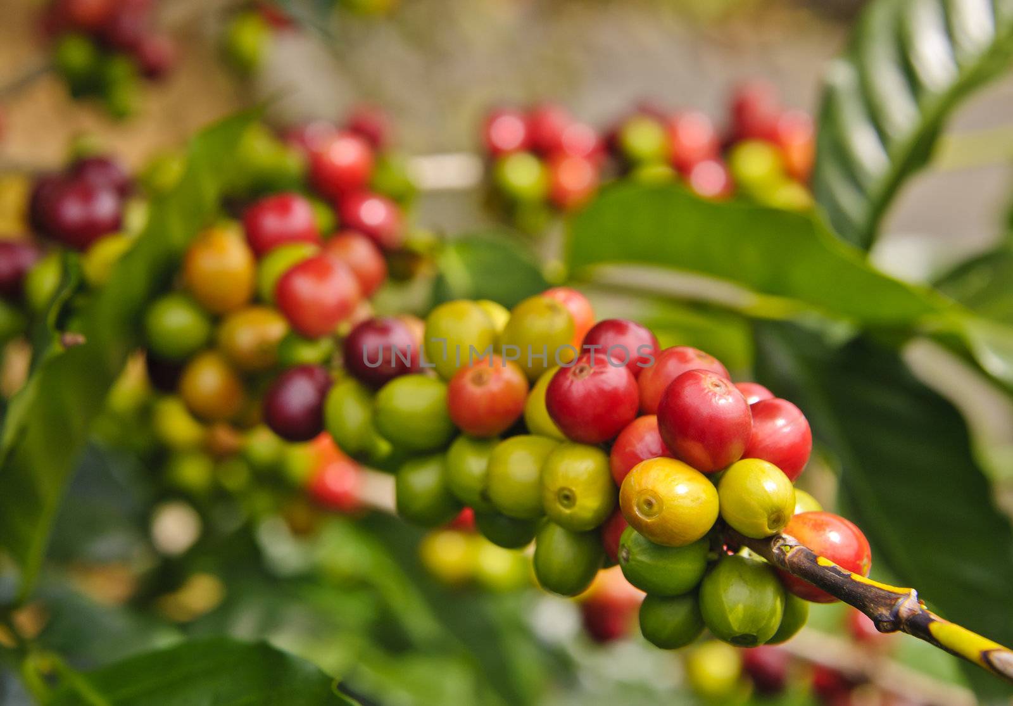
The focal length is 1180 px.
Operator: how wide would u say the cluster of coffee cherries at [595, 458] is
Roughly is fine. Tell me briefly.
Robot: That'd be about 4 cm.
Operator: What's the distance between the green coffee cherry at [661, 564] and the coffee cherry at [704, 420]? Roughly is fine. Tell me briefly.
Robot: Close to 2 cm.
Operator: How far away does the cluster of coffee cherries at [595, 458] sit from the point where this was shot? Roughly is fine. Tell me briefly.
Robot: I'd say 19 cm.
